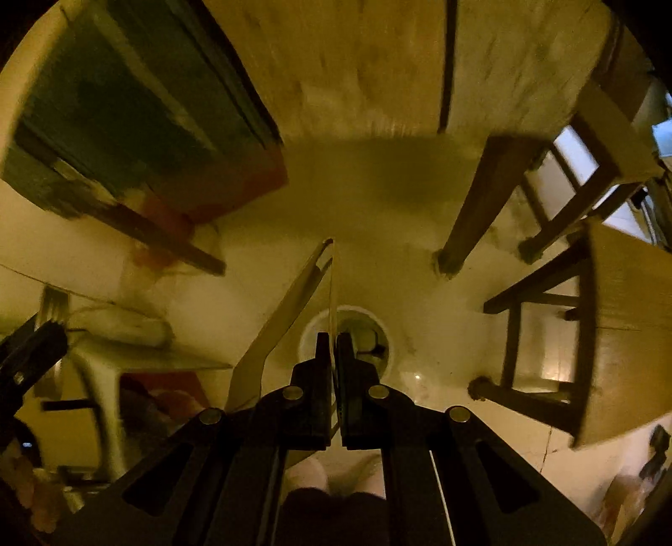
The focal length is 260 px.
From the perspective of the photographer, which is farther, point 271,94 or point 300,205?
point 300,205

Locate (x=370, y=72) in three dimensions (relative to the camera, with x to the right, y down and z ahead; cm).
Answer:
(2.7, -13.5, 12.9)

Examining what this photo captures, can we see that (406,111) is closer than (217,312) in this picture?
Yes

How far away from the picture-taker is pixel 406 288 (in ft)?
2.023

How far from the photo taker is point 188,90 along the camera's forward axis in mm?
134

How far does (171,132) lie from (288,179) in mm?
630

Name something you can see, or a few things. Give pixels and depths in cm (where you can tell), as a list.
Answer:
- thin flat sheet [290, 318]
- white bin [384, 336]: 45.1 cm

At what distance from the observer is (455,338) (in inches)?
22.01

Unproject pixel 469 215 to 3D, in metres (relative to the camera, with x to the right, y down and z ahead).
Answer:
(0.229, -0.102, 0.369)

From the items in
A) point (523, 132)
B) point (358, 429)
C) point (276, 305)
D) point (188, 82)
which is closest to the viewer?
point (358, 429)

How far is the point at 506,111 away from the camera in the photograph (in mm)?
134

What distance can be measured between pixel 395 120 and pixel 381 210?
0.527 meters

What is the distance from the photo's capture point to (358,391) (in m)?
0.082

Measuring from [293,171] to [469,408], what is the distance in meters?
0.857

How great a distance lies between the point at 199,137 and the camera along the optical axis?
18.5cm

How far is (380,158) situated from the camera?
73.2cm

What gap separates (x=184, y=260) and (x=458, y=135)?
65.9 cm

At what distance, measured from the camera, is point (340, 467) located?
1.762 feet
